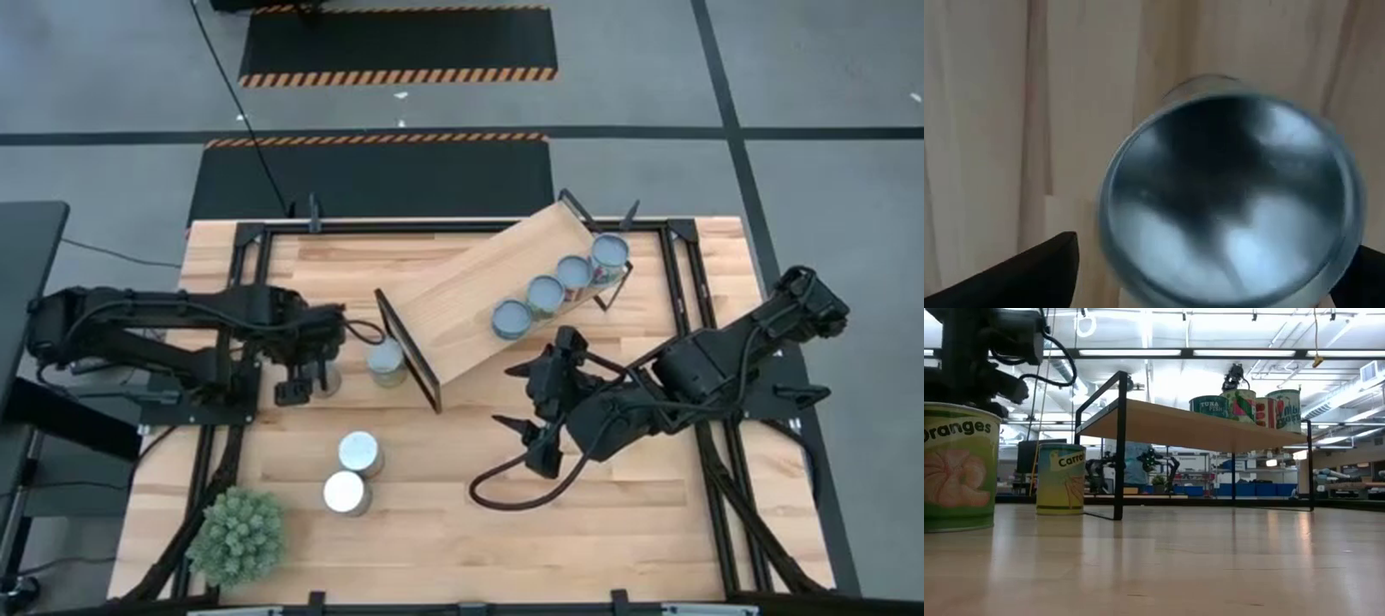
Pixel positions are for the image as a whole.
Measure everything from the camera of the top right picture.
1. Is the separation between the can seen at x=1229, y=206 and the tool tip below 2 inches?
Yes
